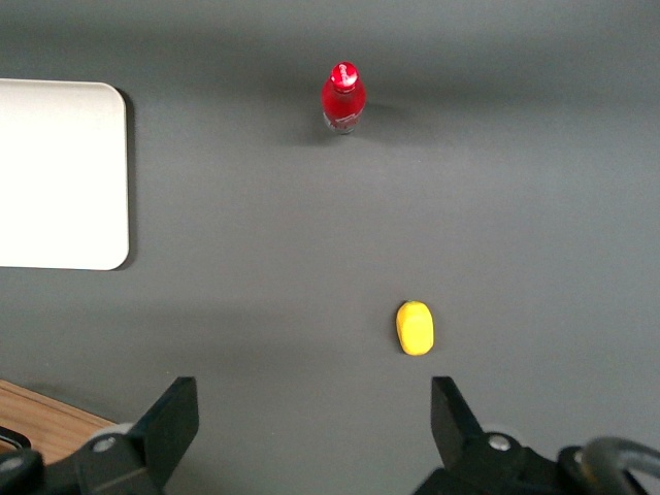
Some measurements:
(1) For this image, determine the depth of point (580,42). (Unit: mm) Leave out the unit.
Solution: 554
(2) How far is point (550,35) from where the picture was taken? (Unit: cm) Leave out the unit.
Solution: 55.3
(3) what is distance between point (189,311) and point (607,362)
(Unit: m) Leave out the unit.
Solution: 0.646
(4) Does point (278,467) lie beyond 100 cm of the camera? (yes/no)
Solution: No.
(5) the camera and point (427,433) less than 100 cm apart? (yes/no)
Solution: Yes.
